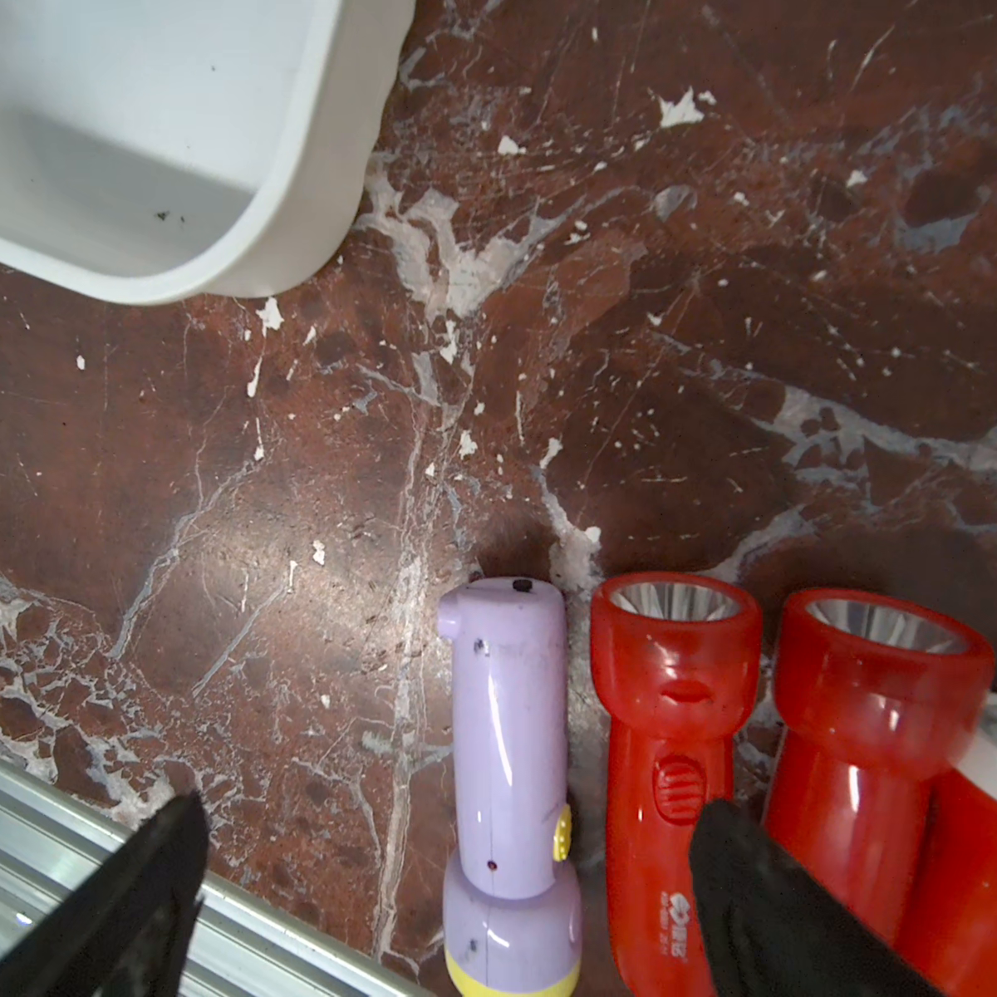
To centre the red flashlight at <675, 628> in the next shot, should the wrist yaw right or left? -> right
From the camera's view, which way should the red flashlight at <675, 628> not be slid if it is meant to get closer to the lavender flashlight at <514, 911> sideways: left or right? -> right
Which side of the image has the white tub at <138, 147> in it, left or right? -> left
